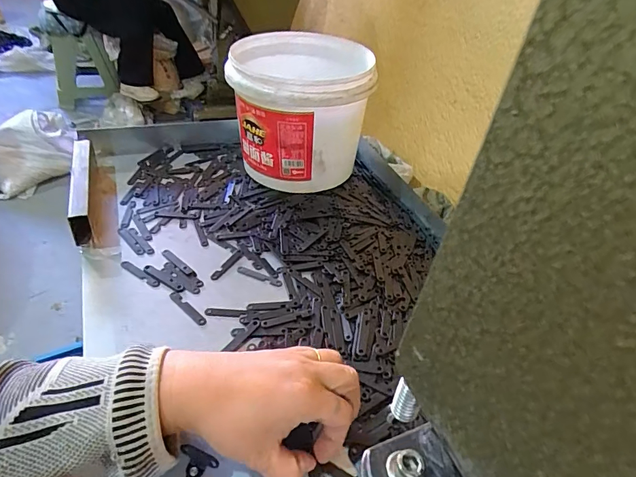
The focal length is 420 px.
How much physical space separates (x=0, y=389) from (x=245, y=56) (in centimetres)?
47.3

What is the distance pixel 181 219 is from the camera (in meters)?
0.505

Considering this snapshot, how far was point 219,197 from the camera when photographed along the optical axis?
54.6 centimetres

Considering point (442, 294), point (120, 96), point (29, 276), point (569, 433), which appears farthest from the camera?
point (120, 96)

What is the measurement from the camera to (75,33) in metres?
2.147

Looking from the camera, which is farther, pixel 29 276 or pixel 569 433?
pixel 29 276

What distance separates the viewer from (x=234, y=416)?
262mm

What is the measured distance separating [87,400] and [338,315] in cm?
22.7

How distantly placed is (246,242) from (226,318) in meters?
0.113

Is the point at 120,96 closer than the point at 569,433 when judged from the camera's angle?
No

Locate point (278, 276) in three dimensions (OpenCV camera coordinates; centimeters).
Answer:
(-4.3, 4.1, 45.1)

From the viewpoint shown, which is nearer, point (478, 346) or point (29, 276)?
point (478, 346)

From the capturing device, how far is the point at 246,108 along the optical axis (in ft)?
1.667

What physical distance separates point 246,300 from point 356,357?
0.122 m

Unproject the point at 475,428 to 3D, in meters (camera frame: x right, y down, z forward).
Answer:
(0.030, 0.036, 0.080)

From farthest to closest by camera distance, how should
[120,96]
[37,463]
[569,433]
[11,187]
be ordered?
[120,96]
[11,187]
[37,463]
[569,433]

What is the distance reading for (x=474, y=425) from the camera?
0.263ft

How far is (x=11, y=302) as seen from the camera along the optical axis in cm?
136.7

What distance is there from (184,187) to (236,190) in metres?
0.067

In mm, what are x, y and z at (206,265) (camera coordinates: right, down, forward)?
(-119, 29, 449)

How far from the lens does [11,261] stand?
1.479 meters

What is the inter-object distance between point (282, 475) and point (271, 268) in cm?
22.4

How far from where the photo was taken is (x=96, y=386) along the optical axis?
261mm
